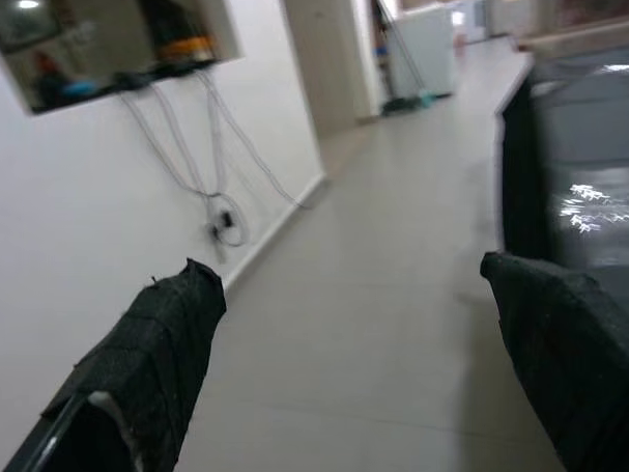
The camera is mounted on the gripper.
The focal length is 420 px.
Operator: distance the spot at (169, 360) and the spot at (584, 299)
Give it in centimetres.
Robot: 8.0 centimetres
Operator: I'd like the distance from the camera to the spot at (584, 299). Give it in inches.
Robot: 3.1 inches
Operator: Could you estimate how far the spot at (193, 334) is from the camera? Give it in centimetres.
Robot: 8.5 centimetres
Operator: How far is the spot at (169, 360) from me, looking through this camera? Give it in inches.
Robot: 2.9 inches
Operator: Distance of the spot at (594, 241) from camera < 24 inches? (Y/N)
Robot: Y
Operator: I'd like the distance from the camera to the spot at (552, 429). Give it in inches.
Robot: 3.0 inches
